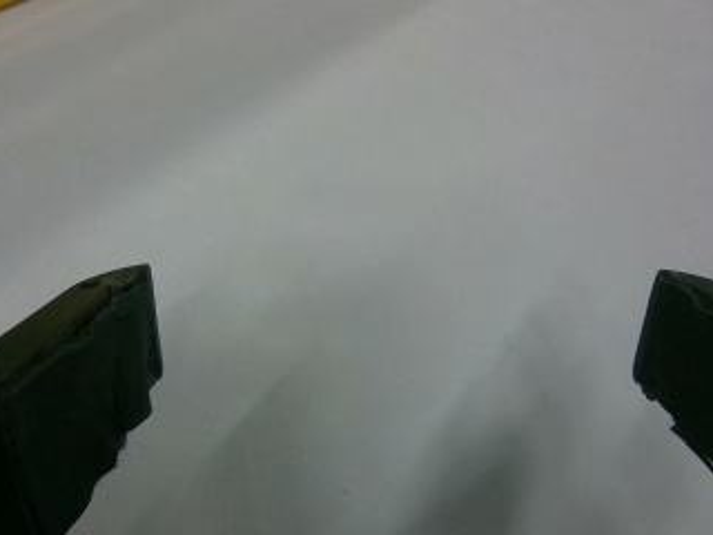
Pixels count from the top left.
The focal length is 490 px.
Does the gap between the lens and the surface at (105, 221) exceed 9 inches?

no

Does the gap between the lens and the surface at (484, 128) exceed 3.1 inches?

yes

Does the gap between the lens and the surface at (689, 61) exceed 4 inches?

yes

